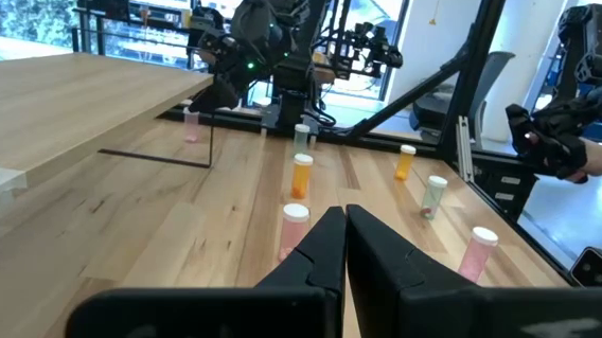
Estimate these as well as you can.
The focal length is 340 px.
Input: Which way would a fan aimed from the small orange bottle at pixel x=302, y=159 at the pink bottle at pixel x=483, y=242 push the air, left or right as seen by the camera? Return JSON.
Output: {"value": "right"}
Input: If you covered the half of the photo that does show the pink bottle at pixel x=483, y=242, which half would stay visible, right or left? Return JSON.
Output: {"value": "left"}
Input: In a Cartesian frame with y pointing up over the image, would subtracting the y of the small orange bottle at pixel x=302, y=159 from the y of the pink bottle at pixel x=483, y=242 give a positive or negative number? Return JSON.
Output: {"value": "negative"}
